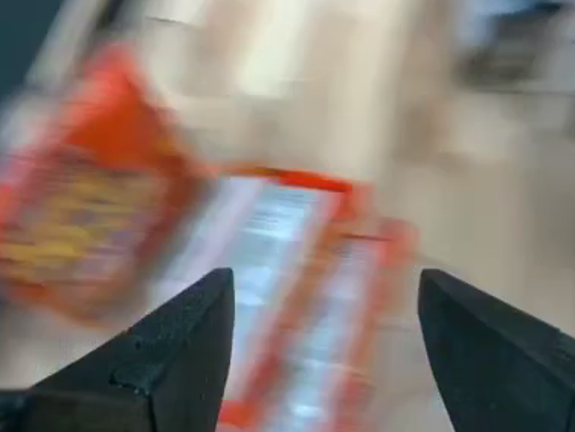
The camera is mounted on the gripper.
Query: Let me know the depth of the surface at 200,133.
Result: 14.3 in.
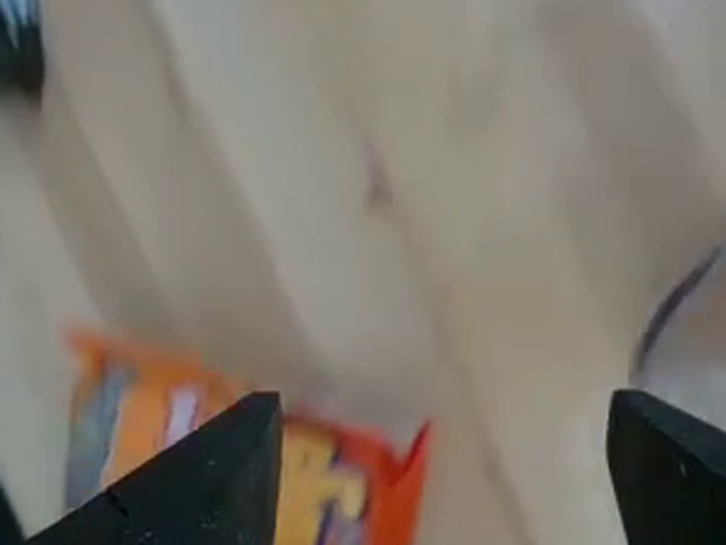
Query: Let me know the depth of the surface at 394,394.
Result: 10.1 in.
